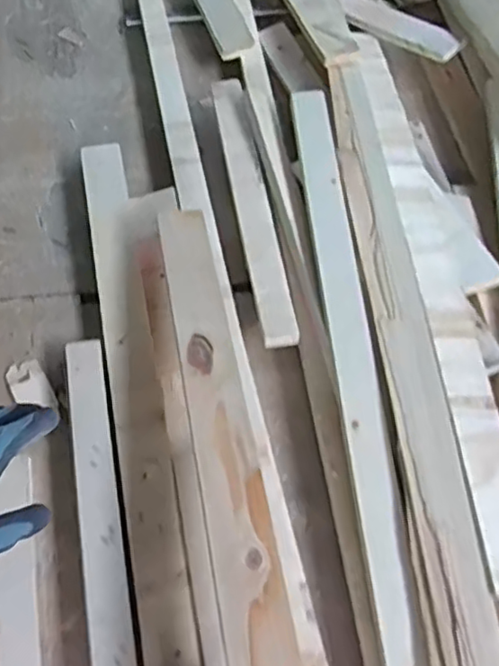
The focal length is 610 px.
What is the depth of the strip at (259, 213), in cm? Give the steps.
Opposite edges: (222, 81), (284, 348)
True span ≈ 32.6 cm
Span in pixels = sqrt((284 - 222)^2 + (348 - 81)^2) = 274 px
Depth = focal length * true span / span in pixels = 610 * 32.6 / 274 = 72.6 cm
